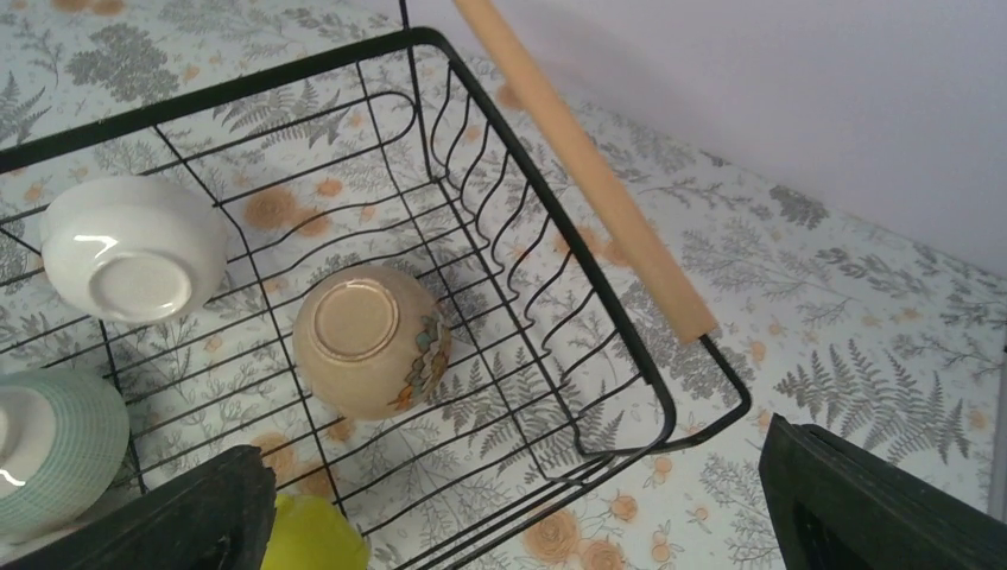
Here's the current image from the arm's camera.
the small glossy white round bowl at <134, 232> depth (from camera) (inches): 12.6
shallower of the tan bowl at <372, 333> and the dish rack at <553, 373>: tan bowl
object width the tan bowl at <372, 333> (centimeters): 10.2
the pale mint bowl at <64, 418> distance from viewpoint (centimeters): 32.0
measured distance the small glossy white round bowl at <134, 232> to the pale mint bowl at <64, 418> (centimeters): 12.7
